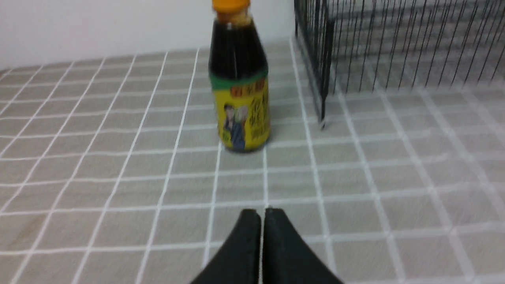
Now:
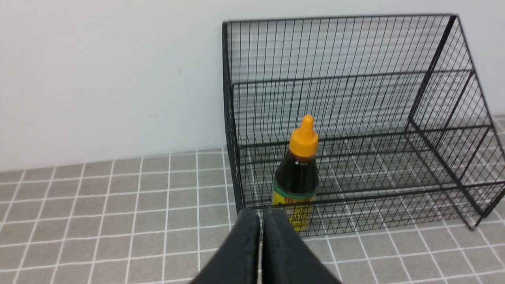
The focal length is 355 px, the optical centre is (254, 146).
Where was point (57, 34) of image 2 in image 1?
out of view
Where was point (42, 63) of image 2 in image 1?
out of view
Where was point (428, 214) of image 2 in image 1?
out of view
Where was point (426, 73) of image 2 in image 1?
out of view
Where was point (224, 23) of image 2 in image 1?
out of view
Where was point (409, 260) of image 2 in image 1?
out of view
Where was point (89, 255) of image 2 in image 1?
[136, 125]
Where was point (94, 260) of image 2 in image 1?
[142, 129]
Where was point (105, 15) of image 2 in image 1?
out of view
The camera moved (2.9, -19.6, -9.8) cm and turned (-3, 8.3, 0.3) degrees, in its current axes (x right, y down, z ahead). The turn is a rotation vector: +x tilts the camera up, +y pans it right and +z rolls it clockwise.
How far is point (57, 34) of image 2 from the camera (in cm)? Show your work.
In image 1: out of view, so can't triangulate
Depth ≈ 46.4 cm
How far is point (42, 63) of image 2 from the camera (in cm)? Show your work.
In image 1: out of view, so can't triangulate
Depth ≈ 48.6 cm
